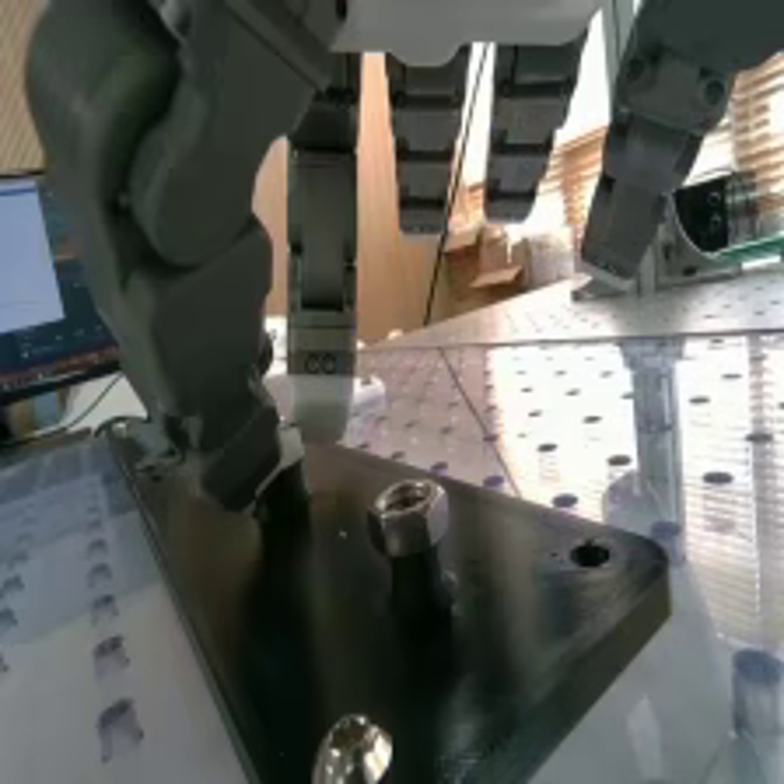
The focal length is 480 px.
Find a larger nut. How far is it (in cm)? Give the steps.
Position in the image: (411, 519)
Edge pixels: (369, 519), (446, 519)
Apparent span = 446 - 369 = 77 px
Physical span ≈ 1.3 cm
Distance from the camera = focal length × physical span / apparent span = 480 × 1.3 / 77 = 8.1 cm
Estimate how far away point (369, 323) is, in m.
3.092
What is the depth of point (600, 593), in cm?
7.5
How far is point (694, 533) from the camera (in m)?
0.095
